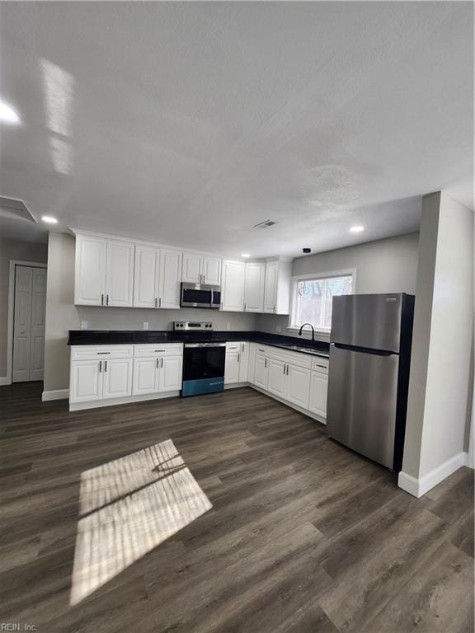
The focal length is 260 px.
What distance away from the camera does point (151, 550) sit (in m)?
1.63

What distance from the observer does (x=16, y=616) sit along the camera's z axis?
4.09 ft

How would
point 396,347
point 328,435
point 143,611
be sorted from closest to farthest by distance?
point 143,611, point 396,347, point 328,435

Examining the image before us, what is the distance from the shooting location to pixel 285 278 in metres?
4.91

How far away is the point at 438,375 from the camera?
7.44 ft

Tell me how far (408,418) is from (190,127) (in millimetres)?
2744

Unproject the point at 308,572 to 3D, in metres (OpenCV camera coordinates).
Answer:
(0.41, 1.50, 1.53)

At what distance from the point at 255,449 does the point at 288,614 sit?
1546 millimetres

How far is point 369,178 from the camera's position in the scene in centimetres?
195

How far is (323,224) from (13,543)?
12.1 ft

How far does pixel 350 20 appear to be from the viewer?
91 cm

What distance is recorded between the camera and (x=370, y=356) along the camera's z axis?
8.96 feet

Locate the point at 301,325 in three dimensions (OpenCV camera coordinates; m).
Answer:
(1.18, 0.16, 4.86)

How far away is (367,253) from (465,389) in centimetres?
197

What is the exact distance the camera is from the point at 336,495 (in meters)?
2.19

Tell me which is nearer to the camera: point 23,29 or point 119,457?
point 23,29

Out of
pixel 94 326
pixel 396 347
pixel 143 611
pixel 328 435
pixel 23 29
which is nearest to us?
pixel 23 29

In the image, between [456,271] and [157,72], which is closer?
[157,72]

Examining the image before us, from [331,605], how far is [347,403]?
6.08 feet

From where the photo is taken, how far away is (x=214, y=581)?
4.78 feet

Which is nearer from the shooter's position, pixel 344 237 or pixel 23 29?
pixel 23 29

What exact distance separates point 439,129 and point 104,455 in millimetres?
3620

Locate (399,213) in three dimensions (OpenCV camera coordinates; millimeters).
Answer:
(1599, -1021, 2590)
